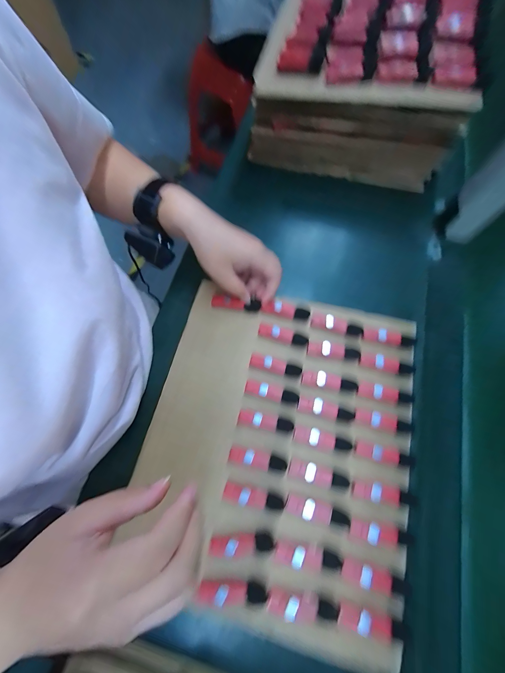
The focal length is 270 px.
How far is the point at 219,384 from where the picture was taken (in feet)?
1.078

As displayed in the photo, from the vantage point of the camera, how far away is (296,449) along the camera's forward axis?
297mm

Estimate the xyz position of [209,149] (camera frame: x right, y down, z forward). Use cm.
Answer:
(-21.1, -92.1, 130.8)

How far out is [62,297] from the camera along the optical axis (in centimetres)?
19.6

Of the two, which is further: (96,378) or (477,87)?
(477,87)

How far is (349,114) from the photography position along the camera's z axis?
367mm

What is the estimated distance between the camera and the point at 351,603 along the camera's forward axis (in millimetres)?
249

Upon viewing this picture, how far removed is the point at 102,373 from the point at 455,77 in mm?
534

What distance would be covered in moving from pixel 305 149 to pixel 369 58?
12.1 centimetres

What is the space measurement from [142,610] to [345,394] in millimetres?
255

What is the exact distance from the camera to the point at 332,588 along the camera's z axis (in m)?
0.254

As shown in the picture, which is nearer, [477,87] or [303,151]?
[477,87]

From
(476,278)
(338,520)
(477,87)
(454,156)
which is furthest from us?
(476,278)

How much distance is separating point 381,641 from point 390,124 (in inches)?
23.02

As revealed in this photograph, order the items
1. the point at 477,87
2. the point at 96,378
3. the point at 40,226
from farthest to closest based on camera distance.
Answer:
the point at 477,87 → the point at 96,378 → the point at 40,226

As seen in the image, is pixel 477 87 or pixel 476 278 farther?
pixel 476 278

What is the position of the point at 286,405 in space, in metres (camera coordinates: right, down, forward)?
(0.041, 0.082, 0.315)

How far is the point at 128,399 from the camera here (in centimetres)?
30.2

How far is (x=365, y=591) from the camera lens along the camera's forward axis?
0.828ft

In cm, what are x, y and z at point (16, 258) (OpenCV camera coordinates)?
(-15.1, -5.0, 17.1)

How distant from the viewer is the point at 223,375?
0.331m

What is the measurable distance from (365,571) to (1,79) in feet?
1.555

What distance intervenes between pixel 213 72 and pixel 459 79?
1081 mm
